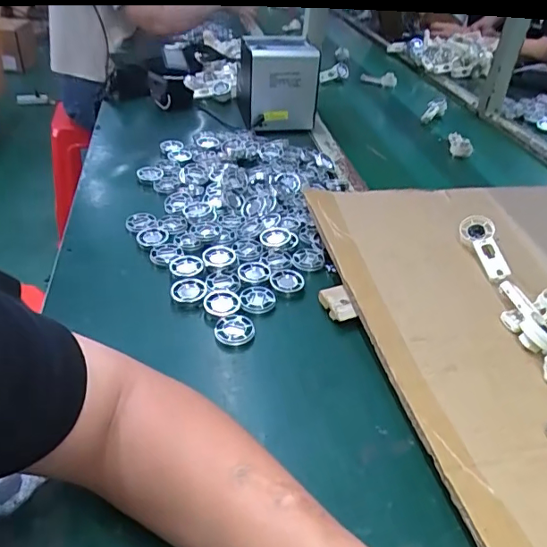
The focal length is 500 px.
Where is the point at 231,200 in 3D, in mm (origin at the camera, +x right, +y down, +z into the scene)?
(-59, -103, 702)

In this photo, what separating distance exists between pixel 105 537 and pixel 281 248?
37.2 centimetres

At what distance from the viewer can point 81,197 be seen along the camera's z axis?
725 millimetres

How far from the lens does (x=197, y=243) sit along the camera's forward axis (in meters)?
0.621

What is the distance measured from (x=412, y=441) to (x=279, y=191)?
418 millimetres

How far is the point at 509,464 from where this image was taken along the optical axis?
39.1cm

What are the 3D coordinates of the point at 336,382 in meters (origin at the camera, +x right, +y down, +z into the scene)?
(0.059, 0.102, 0.466)

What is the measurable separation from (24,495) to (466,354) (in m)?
0.398

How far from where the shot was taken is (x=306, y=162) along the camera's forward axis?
0.825m

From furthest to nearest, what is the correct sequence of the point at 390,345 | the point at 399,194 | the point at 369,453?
the point at 399,194, the point at 390,345, the point at 369,453

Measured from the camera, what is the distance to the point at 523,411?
436 mm

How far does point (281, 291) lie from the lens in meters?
0.566

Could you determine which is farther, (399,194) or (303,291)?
(399,194)

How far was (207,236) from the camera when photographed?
62.4cm

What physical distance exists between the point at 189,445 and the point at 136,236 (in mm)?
385

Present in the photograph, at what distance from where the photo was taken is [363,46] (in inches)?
90.06

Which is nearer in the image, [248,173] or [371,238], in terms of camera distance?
[371,238]

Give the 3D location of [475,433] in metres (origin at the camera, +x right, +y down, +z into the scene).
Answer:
(0.166, 0.132, 0.409)

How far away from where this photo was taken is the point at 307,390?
1.505 feet

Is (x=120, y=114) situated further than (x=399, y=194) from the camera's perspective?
Yes

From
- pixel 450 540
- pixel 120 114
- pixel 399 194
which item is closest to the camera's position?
pixel 450 540

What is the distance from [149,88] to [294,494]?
2.957 ft

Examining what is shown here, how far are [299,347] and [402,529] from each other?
0.190 metres
